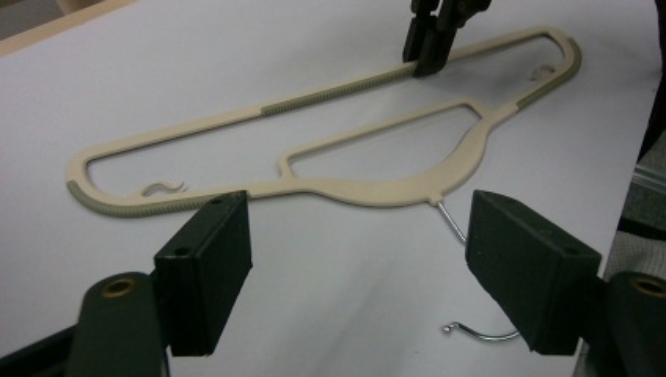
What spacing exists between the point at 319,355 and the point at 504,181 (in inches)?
5.94

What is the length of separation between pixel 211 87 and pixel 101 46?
138mm

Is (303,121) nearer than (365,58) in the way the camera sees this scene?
Yes

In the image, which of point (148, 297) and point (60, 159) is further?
point (60, 159)

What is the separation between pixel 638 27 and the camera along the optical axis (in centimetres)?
32.6

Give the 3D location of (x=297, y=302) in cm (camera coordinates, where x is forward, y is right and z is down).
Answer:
(16.6, -1.7, 5.5)

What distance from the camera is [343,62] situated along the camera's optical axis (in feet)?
0.977

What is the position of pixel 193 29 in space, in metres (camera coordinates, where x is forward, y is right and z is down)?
(0.337, -0.138, -0.159)

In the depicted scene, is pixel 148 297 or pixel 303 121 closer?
pixel 148 297

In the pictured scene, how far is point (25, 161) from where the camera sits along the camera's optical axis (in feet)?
0.747

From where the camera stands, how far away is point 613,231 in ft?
0.620

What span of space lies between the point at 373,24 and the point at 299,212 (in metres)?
0.235

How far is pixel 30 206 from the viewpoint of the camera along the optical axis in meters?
0.204

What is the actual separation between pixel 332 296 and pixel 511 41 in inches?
11.44

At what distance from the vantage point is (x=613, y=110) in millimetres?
254

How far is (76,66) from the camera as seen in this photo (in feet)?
0.975

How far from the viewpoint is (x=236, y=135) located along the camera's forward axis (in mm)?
240

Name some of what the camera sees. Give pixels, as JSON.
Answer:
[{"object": "hanger", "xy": [369, 189]}]
